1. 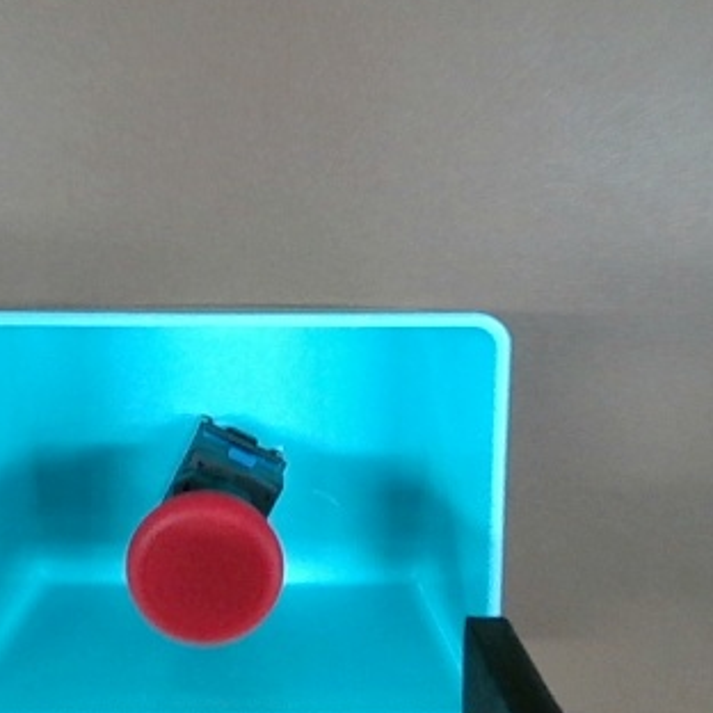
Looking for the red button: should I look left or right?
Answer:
left
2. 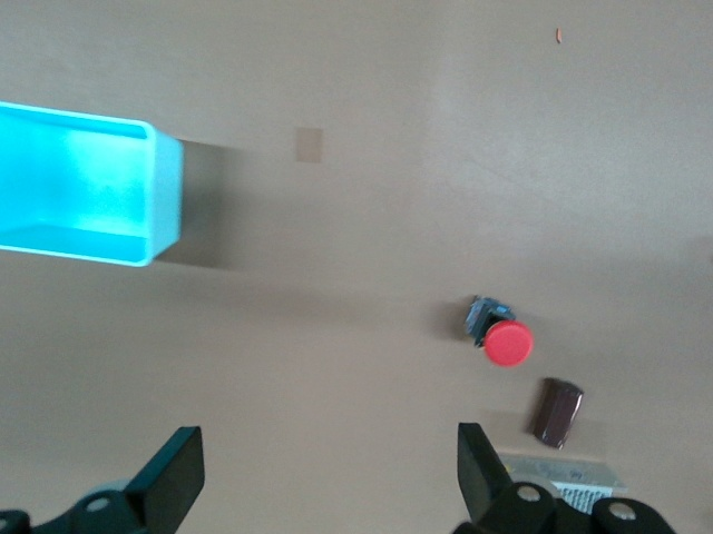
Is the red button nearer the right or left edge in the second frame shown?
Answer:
right
